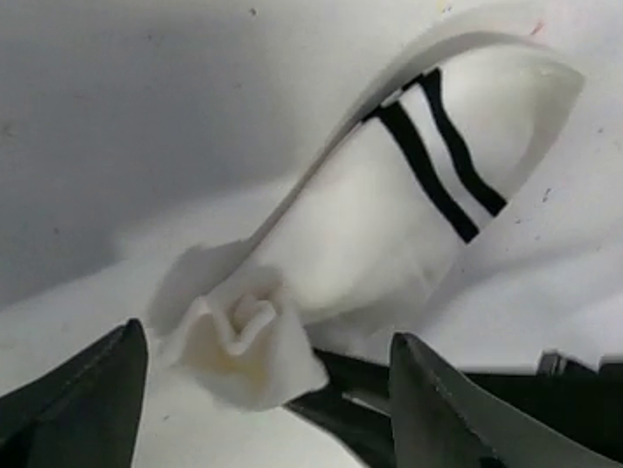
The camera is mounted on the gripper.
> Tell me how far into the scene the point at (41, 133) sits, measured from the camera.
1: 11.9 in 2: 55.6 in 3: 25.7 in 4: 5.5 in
4
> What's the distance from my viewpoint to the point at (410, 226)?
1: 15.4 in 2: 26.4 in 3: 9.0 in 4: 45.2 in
3
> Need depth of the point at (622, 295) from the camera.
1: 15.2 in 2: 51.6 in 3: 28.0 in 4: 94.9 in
1
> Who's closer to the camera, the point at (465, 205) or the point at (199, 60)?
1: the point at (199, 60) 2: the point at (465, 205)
1
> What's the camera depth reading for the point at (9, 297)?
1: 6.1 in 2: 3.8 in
1
